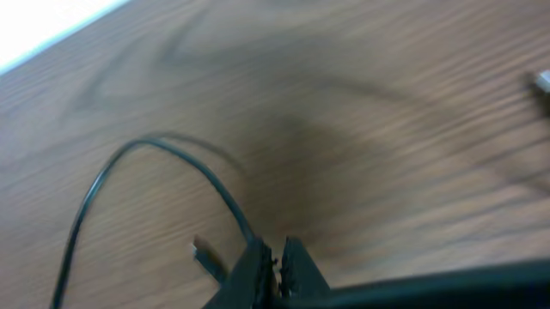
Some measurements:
The spot at pixel [17, 234] vs the spot at pixel [440, 88]: is the first one nearer the camera? True or false?
False
How far off is the spot at pixel [33, 82] from whoever took this picture in mm? Digits only.
276
What's the z-distance of the spot at pixel [111, 76] from the camera in mm? Digits only.
251
Next: depth of the spot at pixel [84, 85] minus depth of the spot at pixel [176, 217]. (in mm) Digits only.
62
Distance of the spot at pixel [326, 187] from the lens in mm? Digits only.
175
What's the as-the-crow-flies distance from the spot at pixel [33, 82] to the spot at pixel [17, 234] in mm? Digits only.
150
